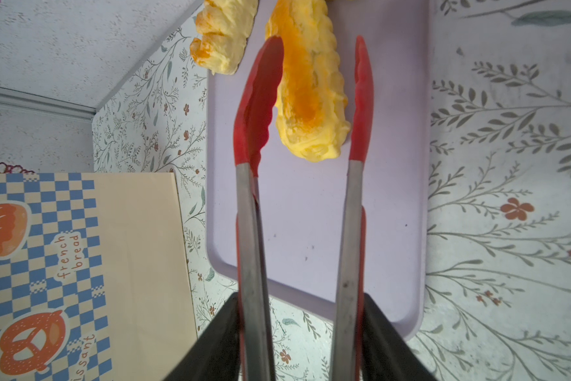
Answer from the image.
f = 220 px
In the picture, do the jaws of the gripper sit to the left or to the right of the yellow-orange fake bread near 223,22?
right

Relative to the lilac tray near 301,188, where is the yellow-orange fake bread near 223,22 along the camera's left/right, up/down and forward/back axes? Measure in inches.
3.4 inches left, then 6.9 inches up, then 0.6 inches forward

